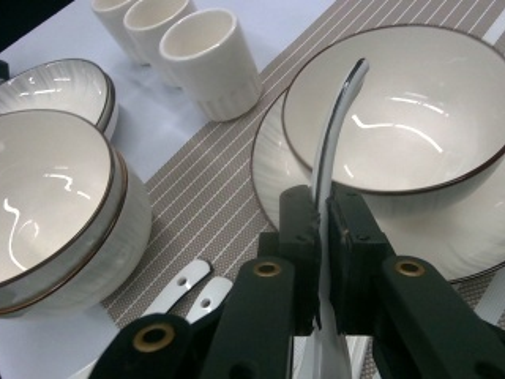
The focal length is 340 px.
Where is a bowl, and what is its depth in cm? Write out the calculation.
Location: (48, 193)
Edges: (50, 111), (50, 310)
Size in the image = 310 - 111 = 199 px
Real size ≈ 11.7 cm
Distance = focal length · real size / size in the image = 340 · 11.7 / 199 = 20.0 cm
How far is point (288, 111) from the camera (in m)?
0.185
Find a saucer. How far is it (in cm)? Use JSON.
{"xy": [471, 236], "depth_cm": 19.0}
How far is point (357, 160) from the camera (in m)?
0.221
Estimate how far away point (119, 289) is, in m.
0.237
